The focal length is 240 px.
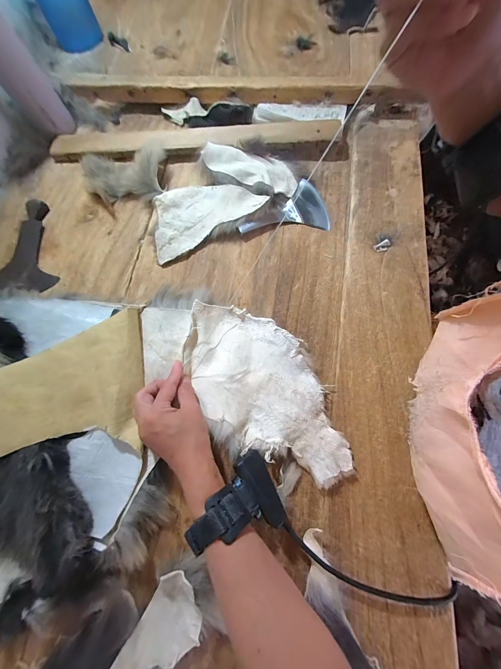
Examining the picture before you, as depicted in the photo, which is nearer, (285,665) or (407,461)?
(285,665)

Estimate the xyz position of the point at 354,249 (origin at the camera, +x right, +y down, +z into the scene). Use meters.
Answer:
(0.151, -0.123, 0.352)

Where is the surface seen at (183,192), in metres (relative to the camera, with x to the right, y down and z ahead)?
(-0.104, -0.221, 0.378)

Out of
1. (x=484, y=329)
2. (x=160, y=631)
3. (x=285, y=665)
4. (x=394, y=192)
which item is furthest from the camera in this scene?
(x=394, y=192)

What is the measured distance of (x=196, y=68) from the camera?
1.343 ft

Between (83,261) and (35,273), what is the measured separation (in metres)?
0.07

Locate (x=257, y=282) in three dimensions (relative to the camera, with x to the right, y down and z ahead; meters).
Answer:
(0.010, -0.075, 0.345)

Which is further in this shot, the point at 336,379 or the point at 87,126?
the point at 87,126

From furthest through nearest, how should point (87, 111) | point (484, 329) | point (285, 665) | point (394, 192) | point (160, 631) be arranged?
point (87, 111) → point (394, 192) → point (160, 631) → point (484, 329) → point (285, 665)

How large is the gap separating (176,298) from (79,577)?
0.32m

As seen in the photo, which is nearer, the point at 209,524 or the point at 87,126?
the point at 209,524

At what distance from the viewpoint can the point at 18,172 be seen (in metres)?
0.43

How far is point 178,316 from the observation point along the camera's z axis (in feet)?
1.07

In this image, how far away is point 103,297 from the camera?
0.35 meters

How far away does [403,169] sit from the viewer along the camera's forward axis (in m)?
0.38

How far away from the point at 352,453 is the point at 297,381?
0.10 metres

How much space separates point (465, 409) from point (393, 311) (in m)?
0.16

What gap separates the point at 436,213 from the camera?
1.24 metres

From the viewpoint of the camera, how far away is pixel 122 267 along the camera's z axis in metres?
0.37

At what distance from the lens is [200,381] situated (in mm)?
306

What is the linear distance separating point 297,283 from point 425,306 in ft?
0.56

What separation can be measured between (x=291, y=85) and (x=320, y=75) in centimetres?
4.9

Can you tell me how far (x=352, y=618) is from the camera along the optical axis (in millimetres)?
240
